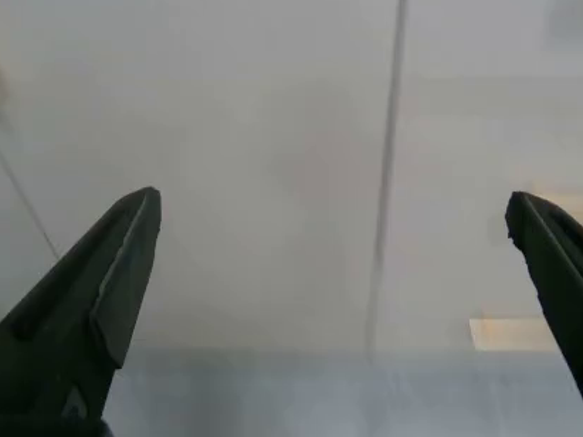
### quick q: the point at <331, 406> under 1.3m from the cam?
Yep

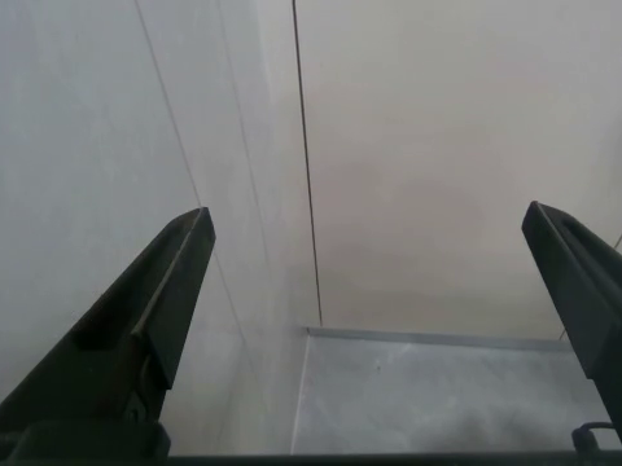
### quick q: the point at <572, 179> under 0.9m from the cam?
Yep

